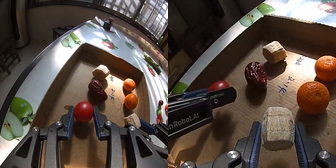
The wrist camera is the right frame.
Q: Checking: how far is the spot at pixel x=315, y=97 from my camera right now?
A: 13.7 cm
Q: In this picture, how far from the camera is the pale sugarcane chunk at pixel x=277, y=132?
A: 10.7 cm
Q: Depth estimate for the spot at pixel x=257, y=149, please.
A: 9.2 cm
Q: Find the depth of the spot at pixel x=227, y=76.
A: 24.7 cm
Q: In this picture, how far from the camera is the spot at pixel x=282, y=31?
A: 24.9 cm
